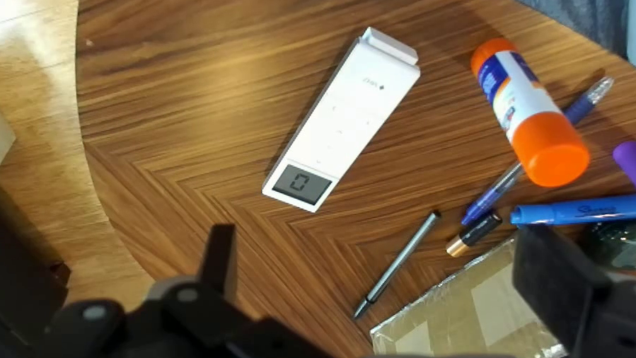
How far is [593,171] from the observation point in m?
0.387

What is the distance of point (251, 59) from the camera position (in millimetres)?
316

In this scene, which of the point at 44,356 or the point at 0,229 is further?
the point at 0,229

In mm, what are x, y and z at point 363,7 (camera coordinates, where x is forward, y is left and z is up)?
(300, -26, 98)

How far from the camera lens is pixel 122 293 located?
208.9 centimetres

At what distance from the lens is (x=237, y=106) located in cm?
33.6

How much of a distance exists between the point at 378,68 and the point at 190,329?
23.4 cm

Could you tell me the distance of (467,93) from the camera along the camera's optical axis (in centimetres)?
34.0

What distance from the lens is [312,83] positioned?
1.079 feet

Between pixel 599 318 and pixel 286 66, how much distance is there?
0.249 meters

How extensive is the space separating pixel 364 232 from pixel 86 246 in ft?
5.660

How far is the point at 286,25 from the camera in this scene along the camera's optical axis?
0.997 ft

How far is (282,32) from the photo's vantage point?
30.6 cm

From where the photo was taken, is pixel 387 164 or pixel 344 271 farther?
pixel 344 271

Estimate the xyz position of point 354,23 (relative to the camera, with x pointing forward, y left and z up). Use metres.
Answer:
(0.305, -0.020, 0.090)

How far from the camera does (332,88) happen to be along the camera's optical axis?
31.3 cm

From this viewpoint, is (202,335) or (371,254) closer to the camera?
(202,335)

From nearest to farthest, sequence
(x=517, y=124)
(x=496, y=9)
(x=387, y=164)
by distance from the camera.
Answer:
(x=517, y=124) < (x=496, y=9) < (x=387, y=164)

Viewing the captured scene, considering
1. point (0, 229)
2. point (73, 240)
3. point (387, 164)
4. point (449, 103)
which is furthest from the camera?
point (73, 240)

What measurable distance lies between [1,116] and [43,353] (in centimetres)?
165.1

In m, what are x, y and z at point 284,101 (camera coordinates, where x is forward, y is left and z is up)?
(0.336, 0.022, 0.050)

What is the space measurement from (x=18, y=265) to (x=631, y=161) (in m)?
1.870

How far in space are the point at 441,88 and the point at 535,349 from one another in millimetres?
190
